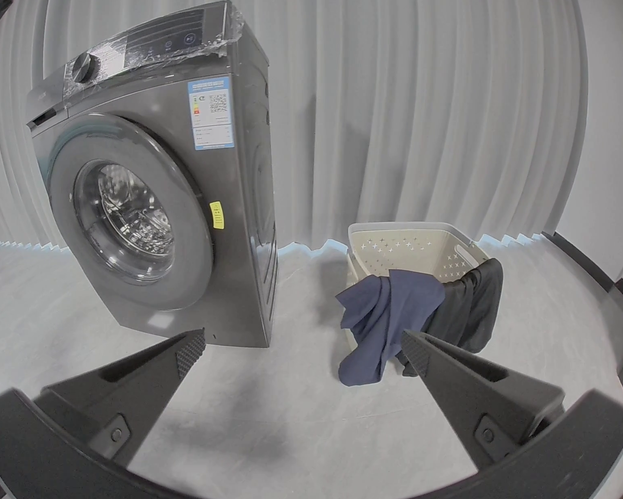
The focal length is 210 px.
**Question:** Report the depth difference of the surface at (471, 142) with respect to the surface at (413, 53).
**Answer:** 9.3 inches.

**Question:** The surface at (441, 170) or the surface at (359, 411), which one's closer?
**Answer:** The surface at (359, 411).

**Question:** From the surface at (359, 411), how far is the surface at (413, 53)?
**Answer:** 48.8 inches.

**Question:** Can you tell how far the surface at (188, 207) is from the camera?
**Answer:** 12.3 inches.

**Question:** how far away is the surface at (246, 398) from the surface at (441, 170)
**Answer:** 46.8 inches.

**Question:** The surface at (257, 316) — depth?
**Answer:** 21.1 inches.

